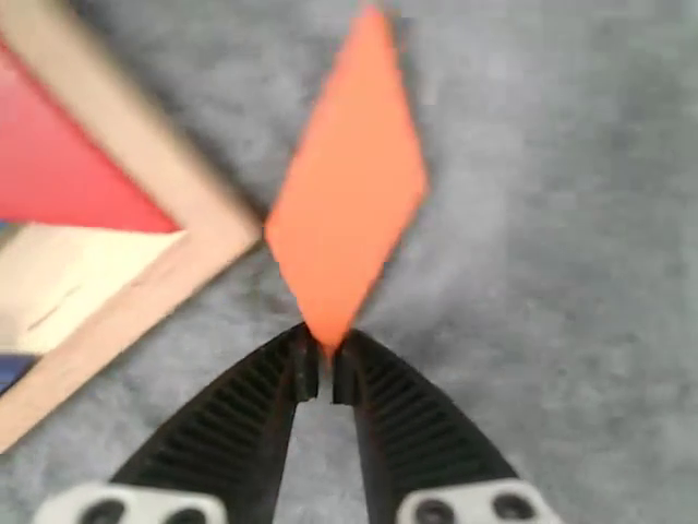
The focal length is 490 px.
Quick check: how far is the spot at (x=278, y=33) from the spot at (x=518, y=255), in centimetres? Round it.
approx 8 cm
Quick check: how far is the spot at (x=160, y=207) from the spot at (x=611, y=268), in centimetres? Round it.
approx 11 cm
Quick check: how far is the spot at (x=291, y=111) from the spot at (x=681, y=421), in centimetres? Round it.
approx 15 cm
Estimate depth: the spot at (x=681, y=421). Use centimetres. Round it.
Roughly 15 cm.
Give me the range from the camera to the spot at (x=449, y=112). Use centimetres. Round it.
Estimated at 11 cm.
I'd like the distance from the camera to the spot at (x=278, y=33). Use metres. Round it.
I'd estimate 0.10 m.
